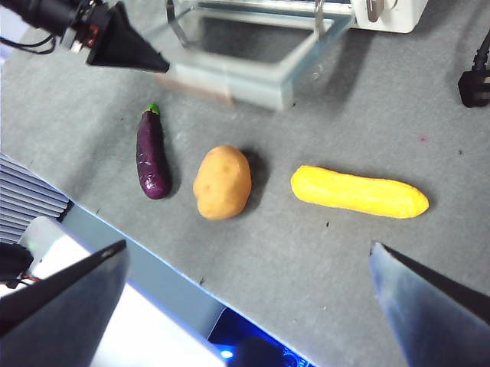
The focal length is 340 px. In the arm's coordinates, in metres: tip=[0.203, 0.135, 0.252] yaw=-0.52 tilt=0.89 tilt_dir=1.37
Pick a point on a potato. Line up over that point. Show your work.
Potato: at (221, 183)
Going straight down, the gripper lands at: (340, 312)
Gap right in the image: about -0.106 m
Gap up in the image: about 0.132 m
Image right, in the arm's axes = (cos(yaw), sin(yaw)) = (cos(-0.52), sin(-0.52)) = (0.868, -0.497)
Image up, in the arm's axes = (-sin(yaw), cos(yaw)) = (0.497, 0.868)
Move = gap right * image right + gap up * image up = -0.106 * (0.868, -0.497) + 0.132 * (0.497, 0.868) = (-0.026, 0.167) m
New position = tip + move = (0.203, 0.135) + (-0.026, 0.167) = (0.177, 0.302) m
Length of the move = sqrt((-0.026)^2 + 0.167^2) = 0.169 m
Already lined up (within 0.02 m)? 0.169 >= 0.02, so no
